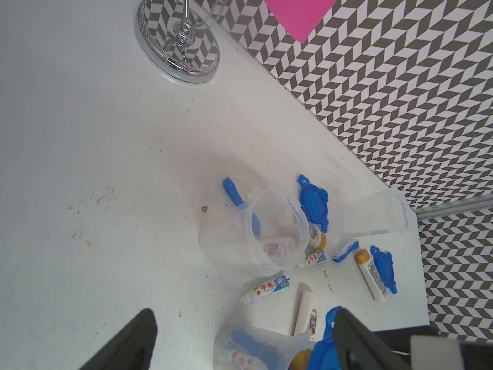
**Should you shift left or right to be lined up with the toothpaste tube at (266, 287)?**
Right

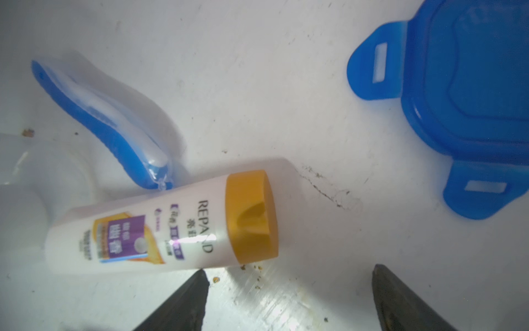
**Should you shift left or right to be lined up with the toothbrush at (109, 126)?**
Left

